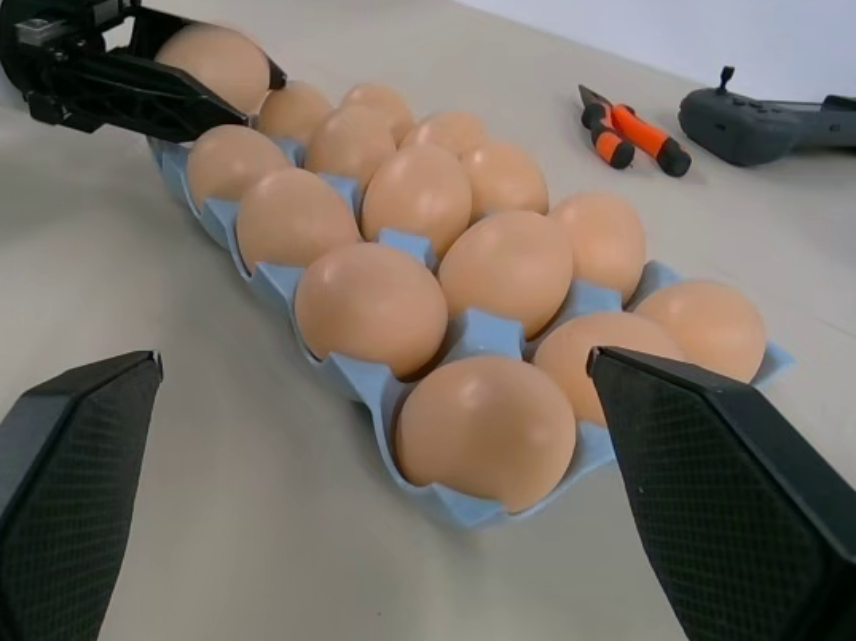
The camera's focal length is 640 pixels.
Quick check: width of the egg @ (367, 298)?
Measured across, the egg @ (367, 298) comes to 4.5 cm.
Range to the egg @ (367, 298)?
Seen from the camera, the egg @ (367, 298) lies at a depth of 17.9 cm.
